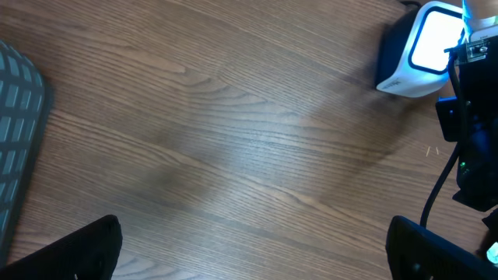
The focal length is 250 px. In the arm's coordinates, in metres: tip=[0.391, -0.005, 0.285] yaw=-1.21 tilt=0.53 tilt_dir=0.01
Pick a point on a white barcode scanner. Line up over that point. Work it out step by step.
White barcode scanner: pixel (426, 31)
Spot straight below the gripper: (210, 169)
Gap right in the image ~ 0.297 m
Gap up in the image ~ 0.201 m
Image right, in the arm's axes = (cos(yaw), sin(yaw)) = (cos(-1.21), sin(-1.21)) = (0.353, -0.936)
Image up, in the arm's axes = (-sin(yaw), cos(yaw)) = (0.936, 0.353)
Move = gap right * image right + gap up * image up = 0.297 * (0.353, -0.936) + 0.201 * (0.936, 0.353) = (0.293, -0.207) m
New position = tip + move = (0.391, -0.005) + (0.293, -0.207) = (0.684, -0.212) m
Length of the move = sqrt(0.293**2 + (-0.207)**2) = 0.359 m
Already lined up (within 0.02 m)? 0.359 >= 0.02, so no
